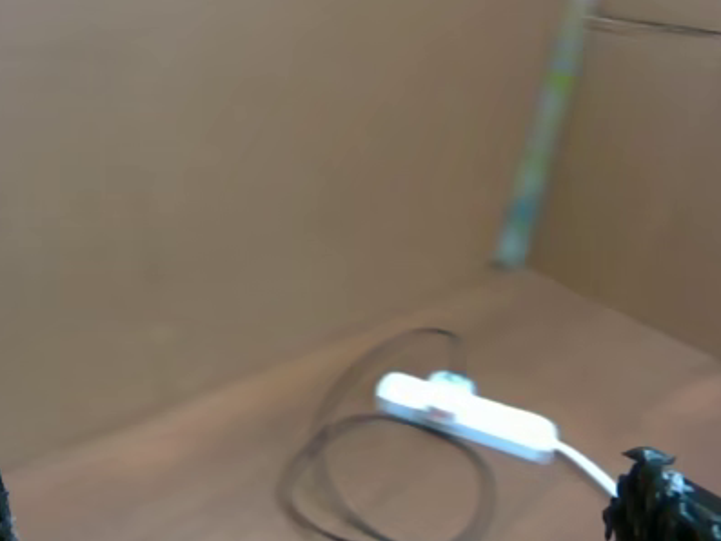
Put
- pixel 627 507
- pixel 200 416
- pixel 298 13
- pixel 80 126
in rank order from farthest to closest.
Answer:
1. pixel 200 416
2. pixel 298 13
3. pixel 80 126
4. pixel 627 507

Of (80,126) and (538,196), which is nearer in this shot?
(80,126)

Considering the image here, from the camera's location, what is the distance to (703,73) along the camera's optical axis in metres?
0.905

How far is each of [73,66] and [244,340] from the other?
1.334ft

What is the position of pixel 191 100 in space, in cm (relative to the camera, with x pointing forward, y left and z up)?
(60.5, 17.8, 17.7)

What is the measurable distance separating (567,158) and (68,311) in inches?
33.76

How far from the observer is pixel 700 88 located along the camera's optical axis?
0.912 meters

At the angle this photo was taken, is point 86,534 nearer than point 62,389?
Yes

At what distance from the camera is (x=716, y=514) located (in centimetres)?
8.3

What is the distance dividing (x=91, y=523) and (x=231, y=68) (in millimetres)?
498

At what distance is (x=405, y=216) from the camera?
92.1 cm

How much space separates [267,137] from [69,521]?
472 millimetres

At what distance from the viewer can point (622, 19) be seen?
3.176 ft

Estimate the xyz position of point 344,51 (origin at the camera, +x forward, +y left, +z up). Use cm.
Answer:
(71.5, 2.2, 26.1)

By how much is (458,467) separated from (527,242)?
1.929 feet

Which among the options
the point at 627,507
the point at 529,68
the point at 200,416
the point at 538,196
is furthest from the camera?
the point at 538,196

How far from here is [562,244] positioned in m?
1.124

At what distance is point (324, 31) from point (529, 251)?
0.656 meters

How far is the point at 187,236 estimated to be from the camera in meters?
0.665

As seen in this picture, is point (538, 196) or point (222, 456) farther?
point (538, 196)

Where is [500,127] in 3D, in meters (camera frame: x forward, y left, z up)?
(0.996, -0.222, 0.231)

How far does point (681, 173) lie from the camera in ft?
3.128

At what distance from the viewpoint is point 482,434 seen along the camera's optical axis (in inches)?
28.95
